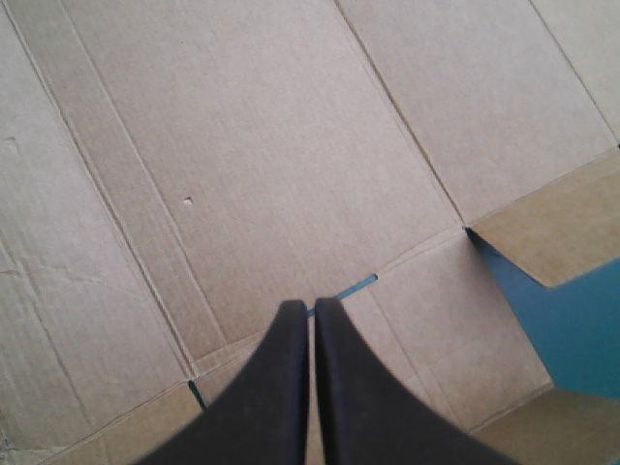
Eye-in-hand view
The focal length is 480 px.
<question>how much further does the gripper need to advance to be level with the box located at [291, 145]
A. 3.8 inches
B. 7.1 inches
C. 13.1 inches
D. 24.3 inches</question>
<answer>B</answer>
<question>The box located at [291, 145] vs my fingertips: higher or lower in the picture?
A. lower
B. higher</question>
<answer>B</answer>
